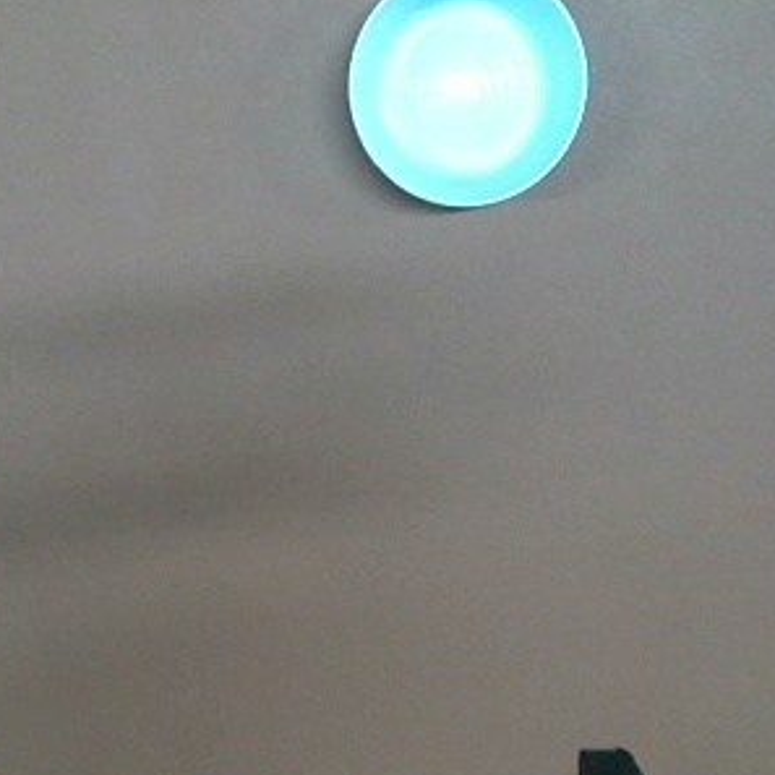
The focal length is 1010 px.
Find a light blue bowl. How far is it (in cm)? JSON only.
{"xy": [465, 71], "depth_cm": 53.5}
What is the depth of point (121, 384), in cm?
59.0
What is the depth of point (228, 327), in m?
0.579
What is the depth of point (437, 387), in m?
0.583
